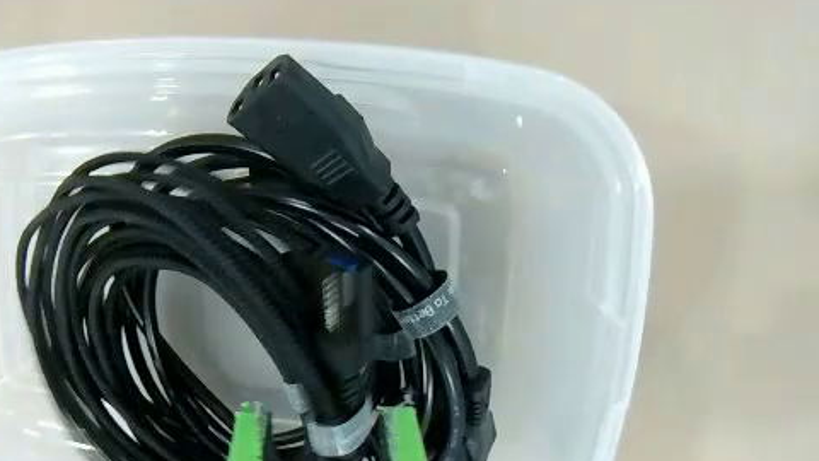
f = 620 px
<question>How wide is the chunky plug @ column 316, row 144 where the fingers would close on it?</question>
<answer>My estimate is 2.3 cm.</answer>
